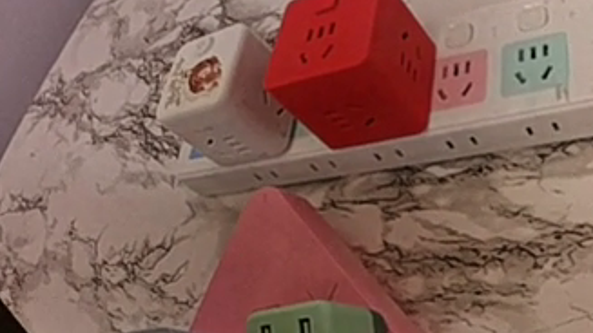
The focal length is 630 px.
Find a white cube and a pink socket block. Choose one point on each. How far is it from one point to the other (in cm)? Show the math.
White cube: pixel (216, 105), depth ≈ 31.4 cm
Pink socket block: pixel (285, 259), depth ≈ 29.3 cm
Gap in the image plane ≈ 8.4 cm
Depth gap = 31.4 - 29.3 = 2.1 cm
Total distance = √(gap in the image plane² + depth gap²) = √(8.4² + 2.1²) = 8.7 cm
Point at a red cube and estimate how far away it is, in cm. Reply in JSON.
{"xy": [354, 57], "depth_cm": 27.1}
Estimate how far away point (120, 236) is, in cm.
44.7
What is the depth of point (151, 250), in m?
0.420
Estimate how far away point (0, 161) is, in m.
0.657
